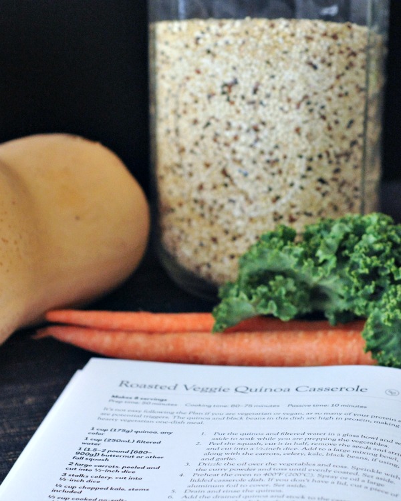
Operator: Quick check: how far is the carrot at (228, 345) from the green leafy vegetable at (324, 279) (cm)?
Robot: about 6.7cm
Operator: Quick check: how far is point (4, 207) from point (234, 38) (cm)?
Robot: about 16.6cm
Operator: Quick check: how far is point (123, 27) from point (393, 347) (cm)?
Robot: about 35.8cm
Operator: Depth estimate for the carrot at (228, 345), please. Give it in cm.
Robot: about 52.2cm
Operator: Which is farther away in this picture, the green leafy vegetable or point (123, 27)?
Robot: point (123, 27)
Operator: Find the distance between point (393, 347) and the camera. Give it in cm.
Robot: about 47.6cm
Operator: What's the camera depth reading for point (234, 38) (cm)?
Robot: about 54.0cm
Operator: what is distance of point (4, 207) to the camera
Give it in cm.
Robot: about 51.6cm
